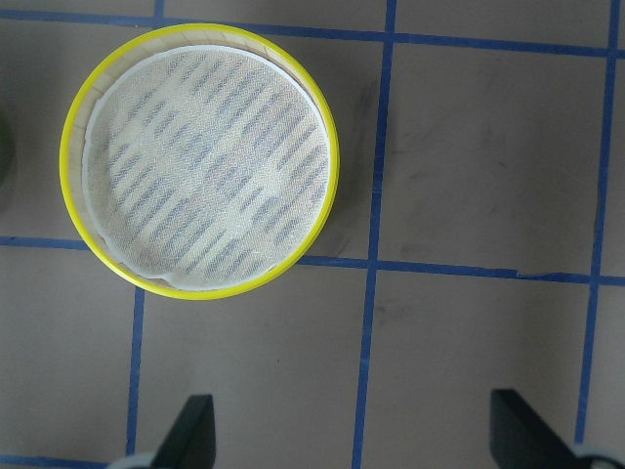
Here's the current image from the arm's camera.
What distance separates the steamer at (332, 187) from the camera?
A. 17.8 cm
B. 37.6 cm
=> B
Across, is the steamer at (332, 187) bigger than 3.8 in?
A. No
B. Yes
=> B
